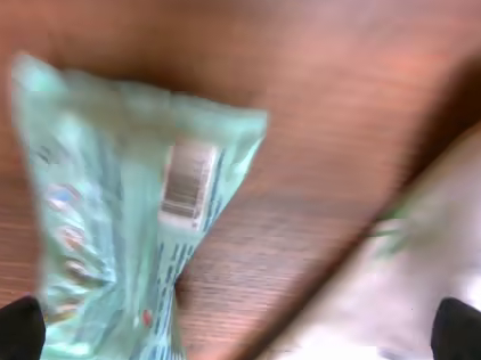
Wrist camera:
* **gripper advance to level with the package at (140, 152):** 5.2 cm
* **the package at (140, 152) lateral offset from jaws:** 3.1 cm to the left
* **Vertical direction from the tool axis to the package at (140, 152) in wrist view:** up
